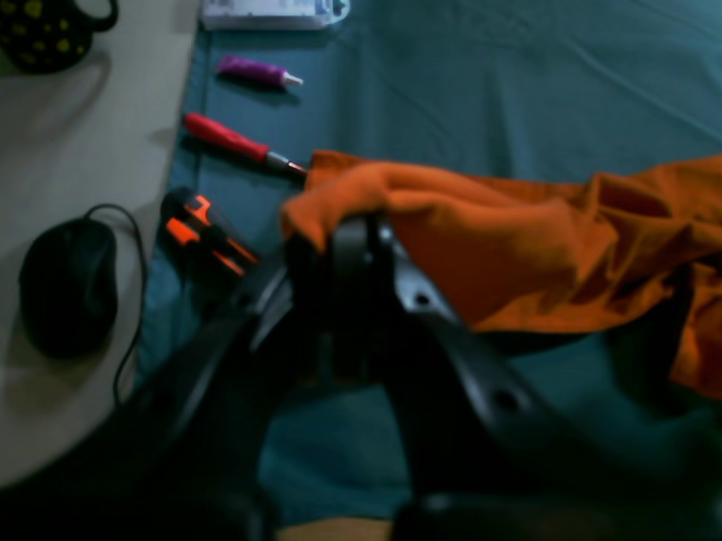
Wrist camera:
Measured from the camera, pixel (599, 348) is 31.4cm away.
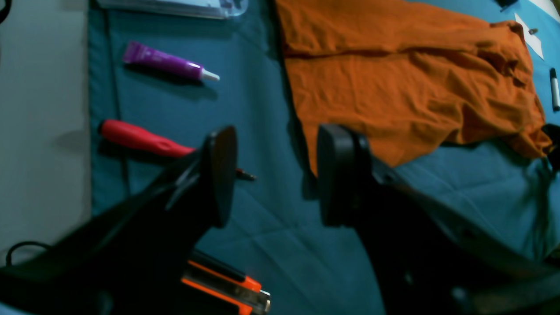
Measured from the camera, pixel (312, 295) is 24.8cm away.
